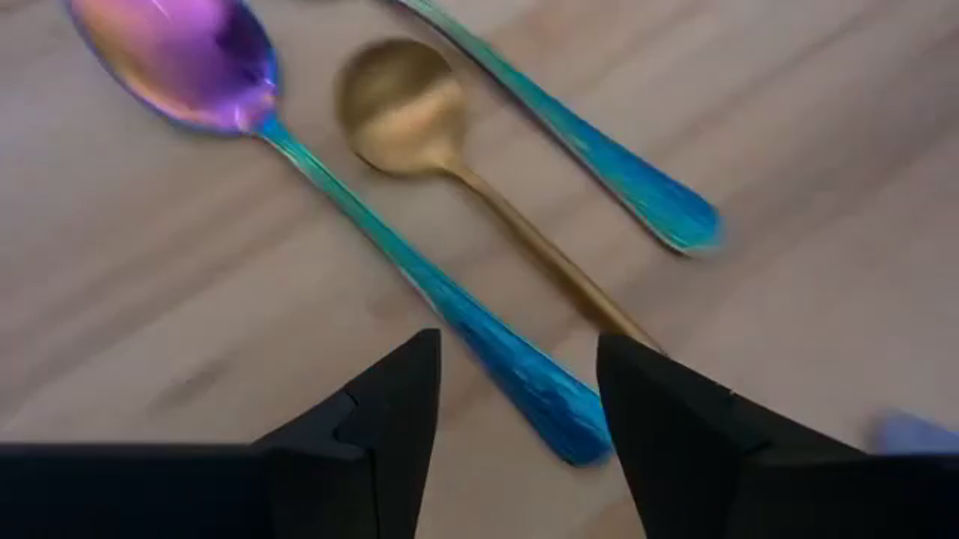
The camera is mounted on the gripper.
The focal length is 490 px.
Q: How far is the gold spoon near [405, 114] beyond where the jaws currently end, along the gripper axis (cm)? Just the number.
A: 4.7
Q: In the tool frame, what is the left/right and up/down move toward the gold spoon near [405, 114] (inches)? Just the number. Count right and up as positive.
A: (-1.3, 2.0)
